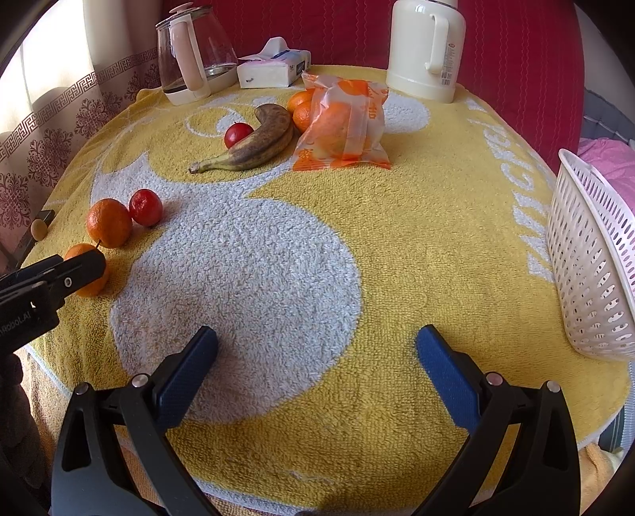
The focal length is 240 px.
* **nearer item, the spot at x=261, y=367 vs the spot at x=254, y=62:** The spot at x=261, y=367
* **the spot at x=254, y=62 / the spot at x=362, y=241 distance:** 36.5 centimetres
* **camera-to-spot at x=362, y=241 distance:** 14.1 centimetres
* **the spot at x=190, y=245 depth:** 14.4 centimetres
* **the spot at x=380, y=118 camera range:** 15.5 centimetres
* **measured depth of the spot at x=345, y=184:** 17.1 centimetres
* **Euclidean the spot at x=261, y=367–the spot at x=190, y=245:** 9.1 centimetres
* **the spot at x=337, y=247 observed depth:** 13.9 centimetres
